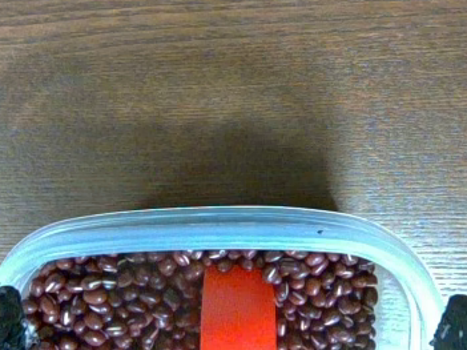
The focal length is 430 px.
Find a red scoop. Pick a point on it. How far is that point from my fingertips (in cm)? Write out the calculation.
Where the fingertips would meet: pixel (236, 313), depth ≈ 9.5 cm
Red scoop: pixel (238, 310), depth ≈ 16.1 cm
Forward = object depth - fingertip depth = 16.1 - 9.5 = 6.6 cm
Right of the fingertips ≈ 0.1 cm
Down from the fingertips ≈ 2.4 cm
Total distance = sqrt(forward^2 + right^2 + down^2) = sqrt(6.6^2 + 0.1^2 + 2.4^2) = 7.0 cm
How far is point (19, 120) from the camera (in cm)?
21.2
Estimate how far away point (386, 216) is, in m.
0.210
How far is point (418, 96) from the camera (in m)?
0.199
